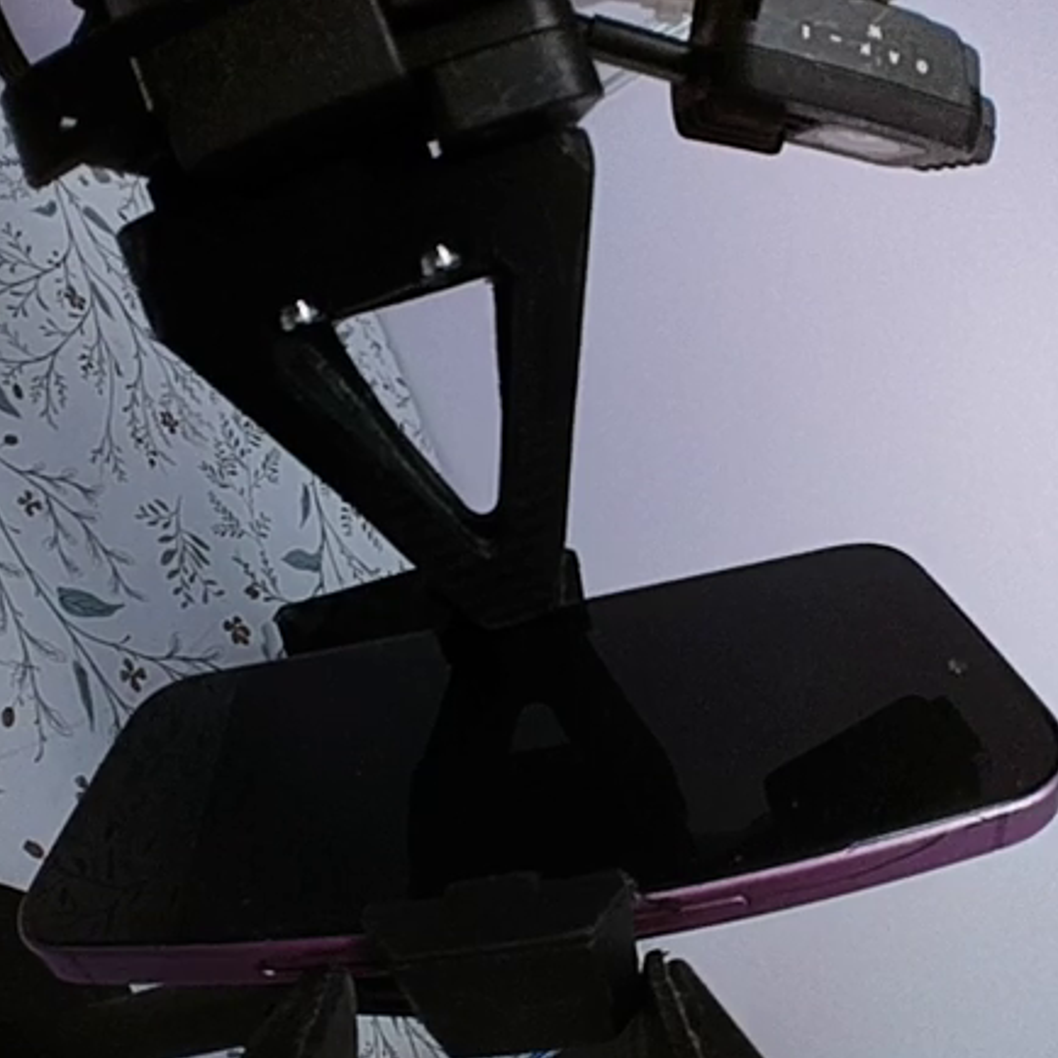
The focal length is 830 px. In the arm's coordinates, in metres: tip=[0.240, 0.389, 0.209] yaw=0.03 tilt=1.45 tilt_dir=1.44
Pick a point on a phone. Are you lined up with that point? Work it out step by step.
Phone: pixel (552, 727)
Spot straight below the gripper: (492, 1001)
Error right in the image ≈ -0.001 m
Error up in the image ≈ 0.039 m
Image right, in the arm's axes = (cos(yaw), sin(yaw)) = (cos(0.03), sin(0.03)) = (1.000, 0.030)
Image up, in the arm's axes = (-sin(yaw), cos(yaw)) = (-0.030, 1.000)
Move = error right · image right + error up · image up = -0.001 · (1.000, 0.030) + 0.039 · (-0.030, 1.000) = (-0.002, 0.039) m
Target = tip + move = (0.240, 0.389) + (-0.002, 0.039) = (0.238, 0.428) m
Length of the move = √((-0.002)² + 0.039²) = 0.039 m
Lined up (within 0.02 m)? 0.039 ≥ 0.02, so no
